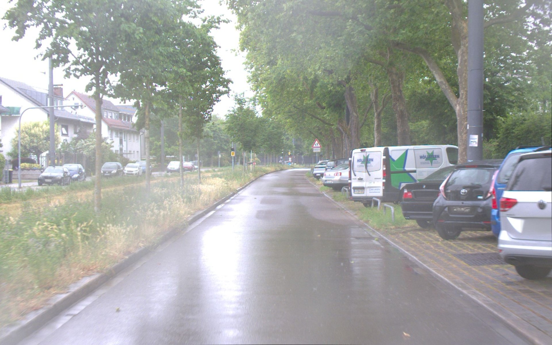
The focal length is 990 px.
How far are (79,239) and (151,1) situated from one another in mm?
5590

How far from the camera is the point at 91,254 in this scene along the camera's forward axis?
13048mm

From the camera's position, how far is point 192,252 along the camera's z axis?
1614 cm

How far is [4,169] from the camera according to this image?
2744 inches

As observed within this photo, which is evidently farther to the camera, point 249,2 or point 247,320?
point 249,2

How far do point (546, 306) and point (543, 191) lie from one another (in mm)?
1647

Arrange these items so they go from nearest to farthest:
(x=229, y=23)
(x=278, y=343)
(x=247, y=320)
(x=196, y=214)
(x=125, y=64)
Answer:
(x=278, y=343), (x=247, y=320), (x=125, y=64), (x=196, y=214), (x=229, y=23)

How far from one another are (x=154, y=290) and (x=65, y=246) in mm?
2014

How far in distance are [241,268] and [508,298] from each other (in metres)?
4.18

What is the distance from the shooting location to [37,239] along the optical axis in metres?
12.9

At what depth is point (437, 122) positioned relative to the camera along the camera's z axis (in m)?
62.8

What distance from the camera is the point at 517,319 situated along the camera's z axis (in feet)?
30.8

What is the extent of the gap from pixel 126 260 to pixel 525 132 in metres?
24.6

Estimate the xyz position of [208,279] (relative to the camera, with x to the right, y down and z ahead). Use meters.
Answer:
(-0.85, 1.41, 12.67)

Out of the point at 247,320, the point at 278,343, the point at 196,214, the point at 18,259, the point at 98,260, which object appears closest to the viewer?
the point at 278,343

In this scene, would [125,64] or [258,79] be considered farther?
[258,79]

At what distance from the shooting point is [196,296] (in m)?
10.7

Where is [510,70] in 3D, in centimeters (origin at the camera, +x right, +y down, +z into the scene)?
(1184, -491, 4944)

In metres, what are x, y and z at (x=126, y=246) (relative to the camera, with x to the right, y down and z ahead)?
(-2.15, 1.12, 14.33)

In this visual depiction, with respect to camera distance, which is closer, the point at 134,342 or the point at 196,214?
the point at 134,342

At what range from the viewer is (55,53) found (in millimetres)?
17182

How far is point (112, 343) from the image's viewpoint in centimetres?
812

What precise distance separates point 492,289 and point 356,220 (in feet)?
46.2
